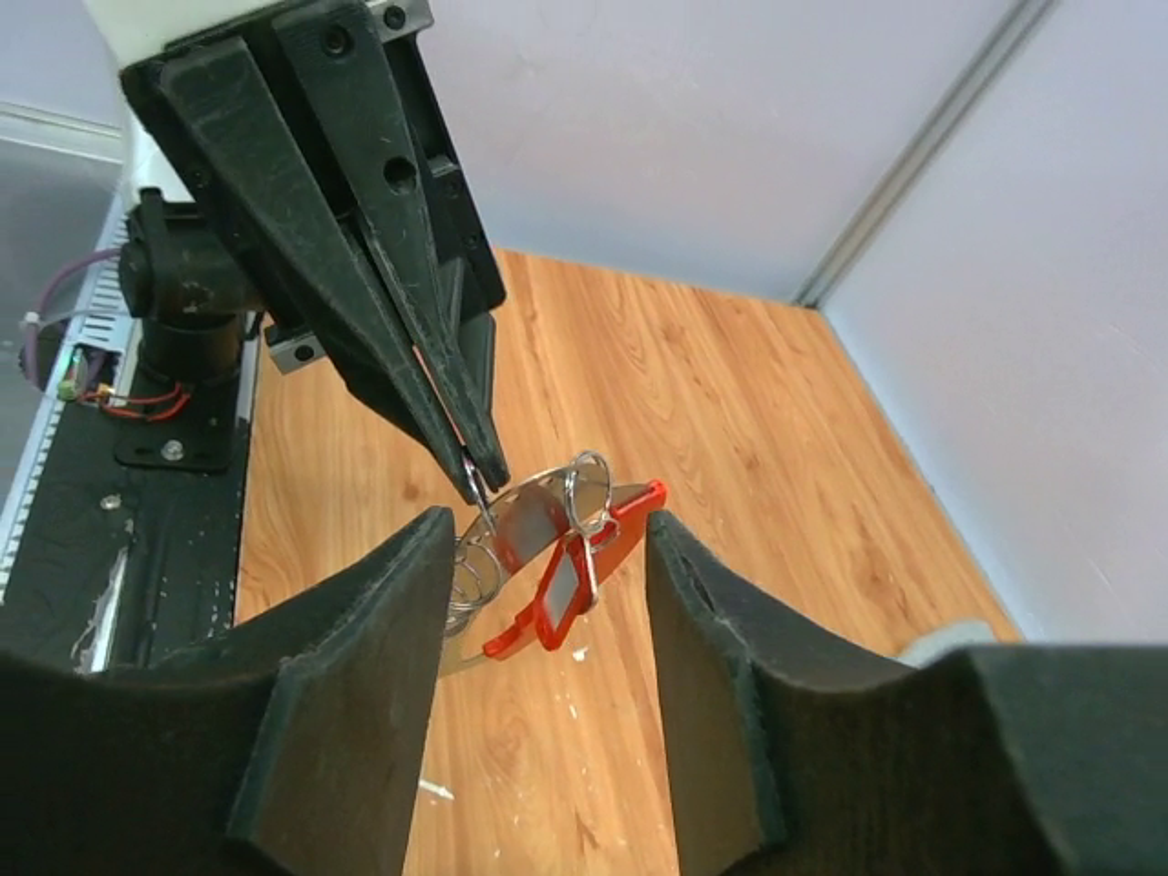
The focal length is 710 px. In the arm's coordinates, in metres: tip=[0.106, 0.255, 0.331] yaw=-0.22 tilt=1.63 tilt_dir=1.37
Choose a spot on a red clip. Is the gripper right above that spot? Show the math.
Red clip: pixel (566, 594)
Where the gripper would land: (327, 872)
Error right in the image ≈ 0.020 m
Error up in the image ≈ 0.011 m
Image right, in the arm's axes = (cos(yaw), sin(yaw)) = (cos(-0.22), sin(-0.22)) = (0.976, -0.218)
Image up, in the arm's axes = (-sin(yaw), cos(yaw)) = (0.218, 0.976)
Move = error right * image right + error up * image up = 0.020 * (0.976, -0.218) + 0.011 * (0.218, 0.976) = (0.022, 0.006) m
Goal = tip + move = (0.106, 0.255) + (0.022, 0.006) = (0.128, 0.261) m
Distance to move = sqrt(0.022^2 + 0.006^2) = 0.023 m
Lined up (within 0.02 m)? 0.023 >= 0.02, so no
